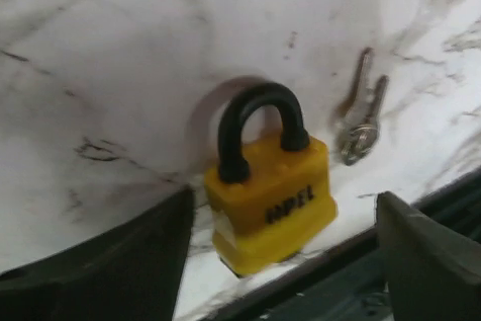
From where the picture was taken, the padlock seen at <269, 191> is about 5.2 inches away.
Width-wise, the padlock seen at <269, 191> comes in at 1.7 inches.
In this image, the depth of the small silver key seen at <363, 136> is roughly 7.1 inches.
